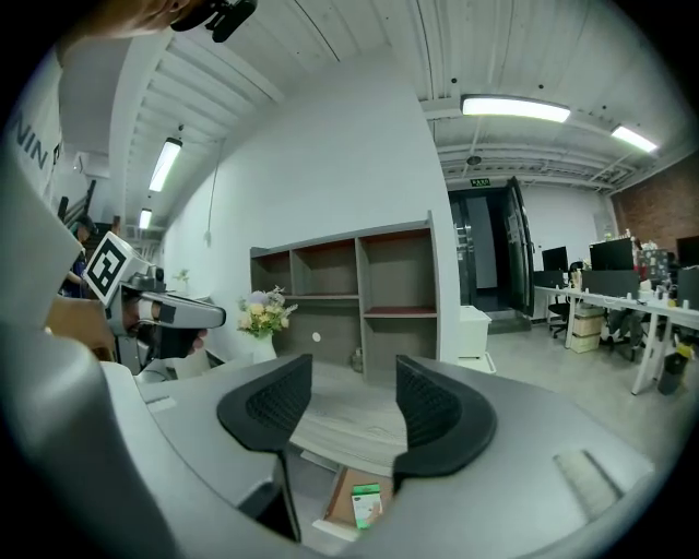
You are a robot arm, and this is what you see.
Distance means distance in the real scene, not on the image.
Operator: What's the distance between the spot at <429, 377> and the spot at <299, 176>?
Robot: 101.4 centimetres
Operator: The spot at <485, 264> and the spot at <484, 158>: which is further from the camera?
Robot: the spot at <485, 264>
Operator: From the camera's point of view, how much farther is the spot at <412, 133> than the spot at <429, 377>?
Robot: 50.8 centimetres
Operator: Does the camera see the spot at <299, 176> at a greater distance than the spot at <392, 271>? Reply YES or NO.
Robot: YES
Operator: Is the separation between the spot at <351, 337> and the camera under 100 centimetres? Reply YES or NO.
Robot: YES
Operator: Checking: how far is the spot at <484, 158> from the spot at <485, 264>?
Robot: 183.5 centimetres
